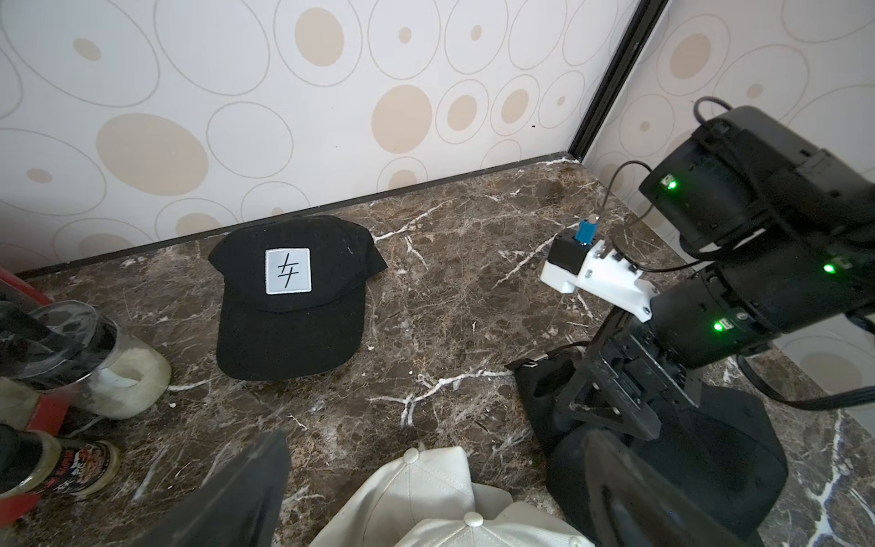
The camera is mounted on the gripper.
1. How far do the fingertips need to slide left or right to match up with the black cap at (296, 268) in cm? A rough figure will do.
Something like 16 cm to the left.
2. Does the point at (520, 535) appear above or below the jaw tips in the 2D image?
In the 2D image, the point at (520, 535) is below the jaw tips.
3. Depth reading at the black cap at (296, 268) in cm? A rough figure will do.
About 36 cm from the camera.
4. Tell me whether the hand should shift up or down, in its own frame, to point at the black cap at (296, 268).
Shift down.
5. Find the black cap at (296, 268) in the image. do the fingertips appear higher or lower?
The fingertips are lower in the image.
